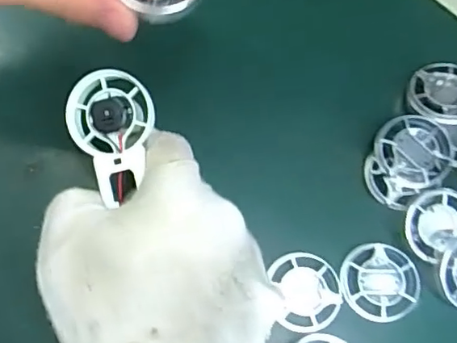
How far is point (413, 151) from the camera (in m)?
0.30
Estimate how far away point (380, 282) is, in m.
0.29
